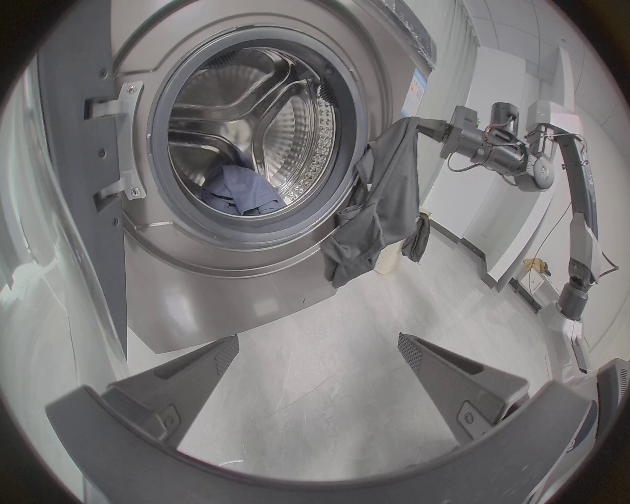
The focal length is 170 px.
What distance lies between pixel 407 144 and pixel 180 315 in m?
0.516

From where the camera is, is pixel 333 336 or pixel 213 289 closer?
pixel 213 289

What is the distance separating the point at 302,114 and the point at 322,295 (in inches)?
23.51

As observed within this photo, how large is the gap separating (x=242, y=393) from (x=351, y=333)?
37.2 cm

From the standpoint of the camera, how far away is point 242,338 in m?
0.422

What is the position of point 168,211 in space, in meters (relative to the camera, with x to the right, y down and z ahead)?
(-0.182, -0.049, 0.169)

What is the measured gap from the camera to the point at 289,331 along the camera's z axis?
48.3 centimetres

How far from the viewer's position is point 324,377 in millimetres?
393

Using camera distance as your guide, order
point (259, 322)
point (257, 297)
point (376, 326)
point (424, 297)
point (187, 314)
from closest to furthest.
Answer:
point (187, 314)
point (257, 297)
point (259, 322)
point (376, 326)
point (424, 297)

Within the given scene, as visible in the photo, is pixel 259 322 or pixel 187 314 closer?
pixel 187 314

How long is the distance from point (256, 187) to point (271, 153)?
189 mm

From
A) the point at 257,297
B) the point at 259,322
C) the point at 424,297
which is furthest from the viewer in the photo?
the point at 424,297

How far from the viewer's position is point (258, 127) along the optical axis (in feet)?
1.268

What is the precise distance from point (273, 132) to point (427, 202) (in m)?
2.299

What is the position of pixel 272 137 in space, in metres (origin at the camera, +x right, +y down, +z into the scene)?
(-0.125, -0.337, 0.440)

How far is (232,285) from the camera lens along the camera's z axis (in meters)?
0.298

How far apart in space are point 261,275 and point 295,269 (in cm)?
8.1

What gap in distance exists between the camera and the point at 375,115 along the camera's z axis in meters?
0.249

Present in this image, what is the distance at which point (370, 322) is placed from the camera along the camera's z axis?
58.9 cm

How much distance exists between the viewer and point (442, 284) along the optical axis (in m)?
0.950

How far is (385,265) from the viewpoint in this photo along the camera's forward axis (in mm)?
807

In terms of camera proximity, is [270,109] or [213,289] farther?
[270,109]

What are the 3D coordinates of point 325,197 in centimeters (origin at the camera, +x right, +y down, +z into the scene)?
(2.3, -10.8, 33.0)
